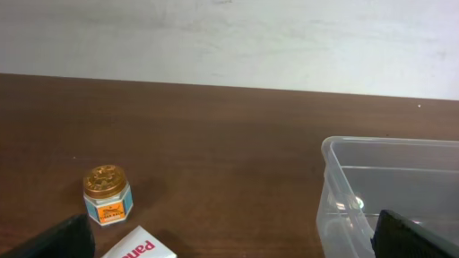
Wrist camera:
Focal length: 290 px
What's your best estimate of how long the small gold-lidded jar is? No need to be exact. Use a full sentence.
Physically, the small gold-lidded jar is about 2 inches in length.
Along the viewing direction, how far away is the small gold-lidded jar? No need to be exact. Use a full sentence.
The camera sees the small gold-lidded jar at a depth of 11 inches.
